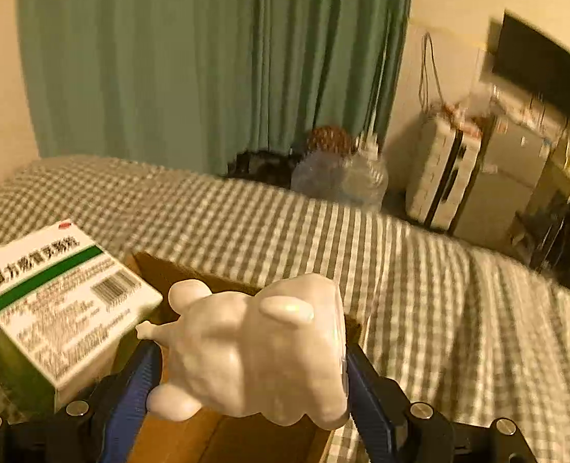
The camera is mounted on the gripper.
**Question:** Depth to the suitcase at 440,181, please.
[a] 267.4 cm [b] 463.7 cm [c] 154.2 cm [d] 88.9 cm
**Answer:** c

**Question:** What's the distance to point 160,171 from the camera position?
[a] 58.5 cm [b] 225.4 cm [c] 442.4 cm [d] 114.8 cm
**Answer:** a

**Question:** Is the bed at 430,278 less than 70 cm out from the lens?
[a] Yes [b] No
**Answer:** a

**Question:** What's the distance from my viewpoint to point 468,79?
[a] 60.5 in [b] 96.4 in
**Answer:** a

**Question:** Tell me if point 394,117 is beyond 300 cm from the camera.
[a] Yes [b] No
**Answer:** b

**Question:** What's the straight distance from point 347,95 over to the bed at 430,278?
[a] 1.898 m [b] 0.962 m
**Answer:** a

